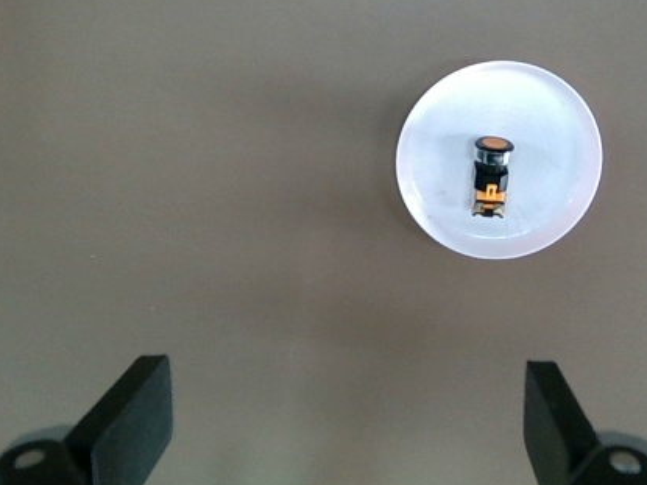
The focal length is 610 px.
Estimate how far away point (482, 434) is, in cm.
63.4
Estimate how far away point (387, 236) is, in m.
0.58
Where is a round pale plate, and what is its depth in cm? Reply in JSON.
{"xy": [519, 102], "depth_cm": 54.2}
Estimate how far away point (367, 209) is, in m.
0.58
